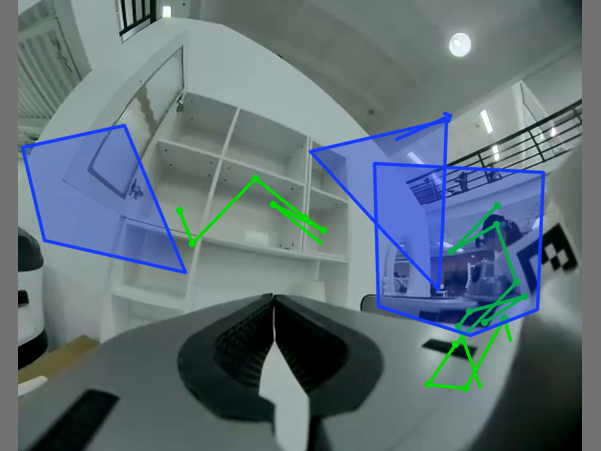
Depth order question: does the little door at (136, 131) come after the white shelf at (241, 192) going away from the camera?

No

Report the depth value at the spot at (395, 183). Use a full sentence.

The spot at (395, 183) has a depth from the camera of 1846 mm.

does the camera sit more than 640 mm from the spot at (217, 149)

Yes

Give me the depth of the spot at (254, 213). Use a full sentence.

The camera sees the spot at (254, 213) at a depth of 874 mm.

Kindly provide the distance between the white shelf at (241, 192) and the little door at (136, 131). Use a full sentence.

The straight-line distance between the white shelf at (241, 192) and the little door at (136, 131) is 579 mm.

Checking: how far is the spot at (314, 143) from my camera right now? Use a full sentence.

The spot at (314, 143) lies at roughly 881 mm from the camera.

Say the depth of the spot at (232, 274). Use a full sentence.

The camera is separated from the spot at (232, 274) by 766 mm.

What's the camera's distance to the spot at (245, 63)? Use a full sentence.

The z-distance from the camera to the spot at (245, 63) is 1043 mm.

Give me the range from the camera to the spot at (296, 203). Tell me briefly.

The spot at (296, 203) is at a depth of 816 mm.

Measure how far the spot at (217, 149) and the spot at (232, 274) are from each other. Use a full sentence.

distance from the spot at (217, 149) to the spot at (232, 274) is roughly 692 mm

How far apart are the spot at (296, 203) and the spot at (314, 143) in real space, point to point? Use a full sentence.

The distance of the spot at (296, 203) from the spot at (314, 143) is about 374 mm.

